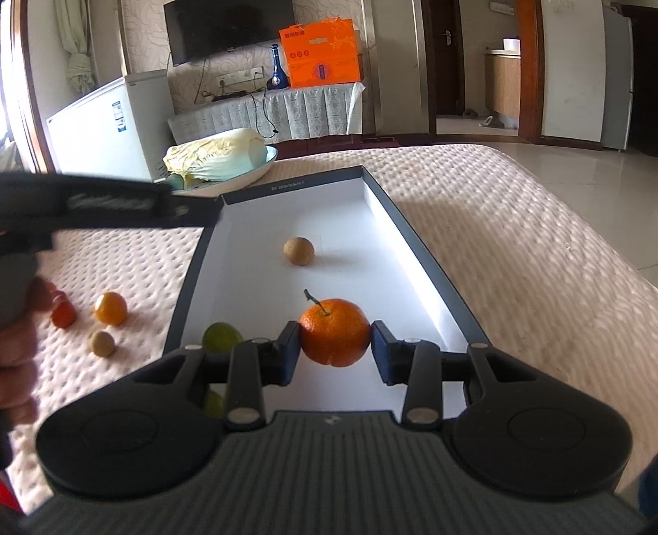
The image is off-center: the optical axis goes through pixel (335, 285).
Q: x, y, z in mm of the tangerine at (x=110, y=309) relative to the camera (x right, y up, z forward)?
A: (-200, -50, 216)
